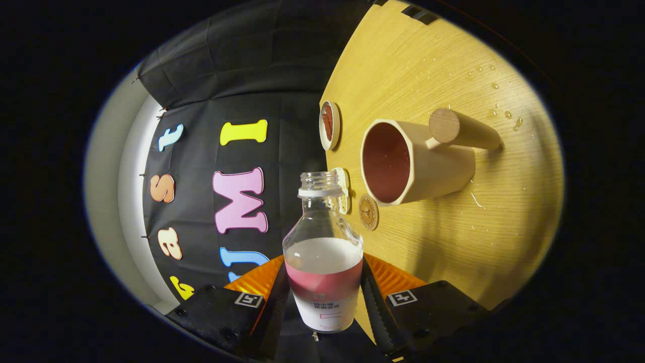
Question: depth of pixel [384, 79]
Answer: 27.3 cm

Question: Give the depth of the printed emblem at pixel [368, 213] relative to the camera.
Answer: 40.4 cm

Question: Is pixel [241, 195] or is pixel [348, 182] the farther one from the camera?
Answer: pixel [241, 195]

Question: What distance is there between the printed emblem at pixel [368, 213] and the light wooden table at pixel [453, 242]?
Answer: 25.1 cm

Question: Give me the depth of the light wooden table at pixel [453, 242].
Answer: 16.3 cm

Question: distance from camera to pixel [408, 236]?
Answer: 25.9 cm

